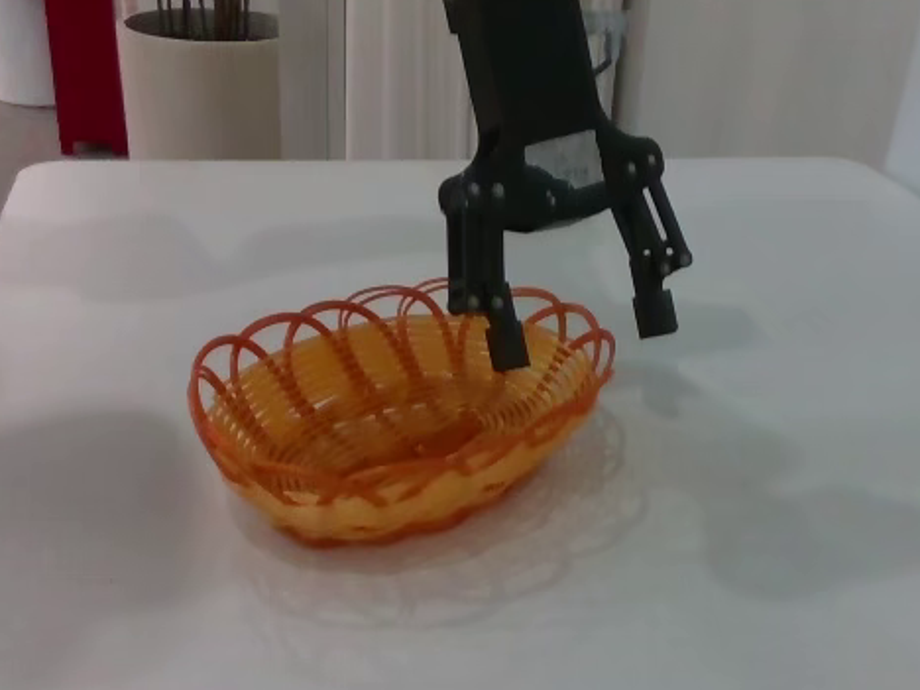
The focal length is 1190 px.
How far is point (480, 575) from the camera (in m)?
0.413
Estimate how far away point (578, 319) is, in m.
0.607
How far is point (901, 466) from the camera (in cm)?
49.5
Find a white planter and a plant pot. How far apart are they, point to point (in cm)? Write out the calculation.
White planter: at (10, 2), depth ≈ 295.1 cm
Plant pot: at (199, 99), depth ≈ 225.2 cm
Difference across the image ≈ 76.9 cm
Depth difference = 295.1 − 225.2 = 69.9 cm
Total distance = √(difference across the image² + depth difference²) = √(76.9² + 69.9²) = 103.9 cm
